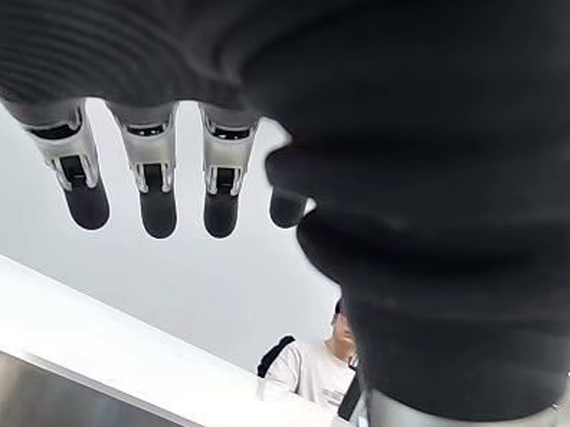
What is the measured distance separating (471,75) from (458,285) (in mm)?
25

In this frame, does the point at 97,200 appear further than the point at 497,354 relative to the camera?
Yes

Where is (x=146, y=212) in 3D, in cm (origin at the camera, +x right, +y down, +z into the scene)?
(-6.1, -0.1, 18.6)

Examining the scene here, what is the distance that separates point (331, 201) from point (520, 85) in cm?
2.6

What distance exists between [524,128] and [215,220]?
15.6 cm

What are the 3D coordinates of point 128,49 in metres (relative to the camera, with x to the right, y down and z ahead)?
(-0.026, -0.026, 0.072)

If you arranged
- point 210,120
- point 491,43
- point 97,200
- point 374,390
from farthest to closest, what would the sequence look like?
point 97,200
point 210,120
point 374,390
point 491,43

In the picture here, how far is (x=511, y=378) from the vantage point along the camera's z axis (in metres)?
0.064

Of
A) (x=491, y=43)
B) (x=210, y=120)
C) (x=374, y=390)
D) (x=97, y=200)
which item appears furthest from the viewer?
(x=97, y=200)

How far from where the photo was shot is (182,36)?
6.8 centimetres

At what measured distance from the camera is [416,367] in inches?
2.65

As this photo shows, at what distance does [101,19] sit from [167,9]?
1.1 centimetres

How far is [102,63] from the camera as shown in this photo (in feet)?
0.248

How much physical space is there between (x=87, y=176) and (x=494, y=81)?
0.436ft

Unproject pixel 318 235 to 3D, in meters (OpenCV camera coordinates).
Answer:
(0.005, 0.004, 0.072)

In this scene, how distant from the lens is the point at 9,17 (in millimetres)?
66

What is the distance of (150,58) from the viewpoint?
0.074m

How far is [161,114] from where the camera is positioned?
0.127m

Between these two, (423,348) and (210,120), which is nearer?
(423,348)

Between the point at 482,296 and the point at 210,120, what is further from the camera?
the point at 210,120

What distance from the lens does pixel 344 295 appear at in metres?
0.071

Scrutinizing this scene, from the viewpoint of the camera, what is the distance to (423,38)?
2.02 inches
